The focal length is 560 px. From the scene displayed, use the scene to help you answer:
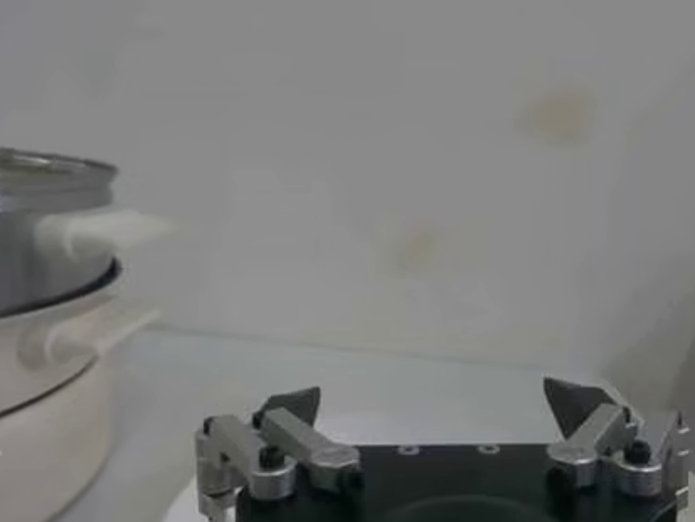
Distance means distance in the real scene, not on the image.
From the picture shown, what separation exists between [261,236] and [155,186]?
14.5 centimetres

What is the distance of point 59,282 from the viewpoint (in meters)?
0.340

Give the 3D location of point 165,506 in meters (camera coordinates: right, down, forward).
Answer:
(-0.126, 0.171, 0.399)

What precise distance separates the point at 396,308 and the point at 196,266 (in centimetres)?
25.4

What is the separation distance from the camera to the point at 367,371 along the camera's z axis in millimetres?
650

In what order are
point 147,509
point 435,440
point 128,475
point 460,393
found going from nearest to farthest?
point 147,509 → point 128,475 → point 435,440 → point 460,393

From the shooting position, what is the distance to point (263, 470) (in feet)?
0.487

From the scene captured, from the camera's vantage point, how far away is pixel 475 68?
0.639 meters

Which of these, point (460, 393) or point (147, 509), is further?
point (460, 393)

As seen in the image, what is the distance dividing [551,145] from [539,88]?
6.8 cm

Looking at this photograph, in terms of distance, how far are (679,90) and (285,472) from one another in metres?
0.679

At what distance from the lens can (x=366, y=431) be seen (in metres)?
0.475

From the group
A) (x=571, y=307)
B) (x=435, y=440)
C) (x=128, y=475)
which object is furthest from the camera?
(x=571, y=307)

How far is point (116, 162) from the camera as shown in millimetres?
713

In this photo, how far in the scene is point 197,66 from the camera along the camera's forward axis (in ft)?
2.257

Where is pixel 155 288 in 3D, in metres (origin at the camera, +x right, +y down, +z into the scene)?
(-0.237, 0.035, 0.721)

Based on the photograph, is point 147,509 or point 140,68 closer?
point 147,509

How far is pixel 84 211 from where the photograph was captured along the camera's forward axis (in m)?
0.357

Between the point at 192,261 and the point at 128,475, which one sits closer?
the point at 128,475

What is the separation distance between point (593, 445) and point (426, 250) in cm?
53.5

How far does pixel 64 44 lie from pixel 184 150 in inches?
7.30

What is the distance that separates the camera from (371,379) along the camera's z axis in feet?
2.064

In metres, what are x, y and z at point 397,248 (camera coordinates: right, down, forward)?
(0.064, -0.015, 0.684)
